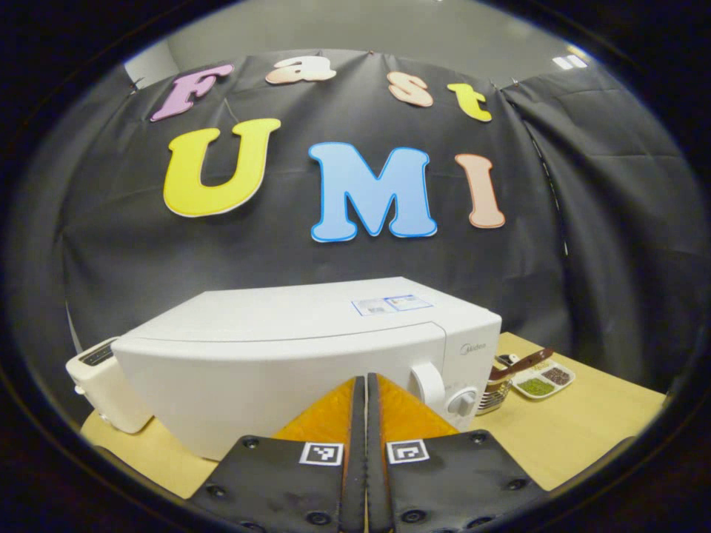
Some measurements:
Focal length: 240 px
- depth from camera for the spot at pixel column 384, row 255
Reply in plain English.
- Seen from the camera, the spot at pixel column 384, row 255 lies at a depth of 612 millimeters.
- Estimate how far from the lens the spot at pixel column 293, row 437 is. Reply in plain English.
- Along the camera's viewing axis, the spot at pixel column 293, row 437 is 75 millimeters out.
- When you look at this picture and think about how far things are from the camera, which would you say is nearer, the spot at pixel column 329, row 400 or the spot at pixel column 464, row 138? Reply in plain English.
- Looking at the spot at pixel column 329, row 400 and the spot at pixel column 464, row 138, the camera sits closer to the spot at pixel column 329, row 400.
